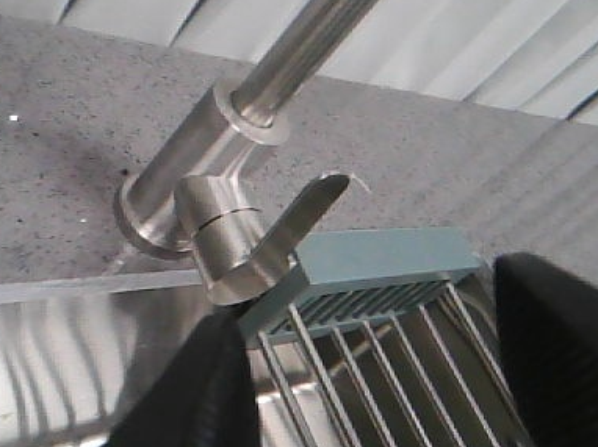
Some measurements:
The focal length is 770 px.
Operator: I want to know how far pixel (327,36) is from the camera.
Robot: 32.4 centimetres.
Operator: Give me the depth of pixel (166,14).
Robot: 48.8 centimetres.
Operator: Depth reading at pixel (212,208)?
Robot: 33.9 centimetres.
Operator: Estimate depth: pixel (362,325).
Robot: 51.5 centimetres.
Operator: what depth is pixel (461,91) at
Robot: 76.4 centimetres.
Operator: For the log: distance between pixel (461,91) and pixel (212,208)?
Robot: 48.6 centimetres.
Operator: Work out how far pixel (32,269) is from the camera's viewpoint.
Robot: 33.7 centimetres.
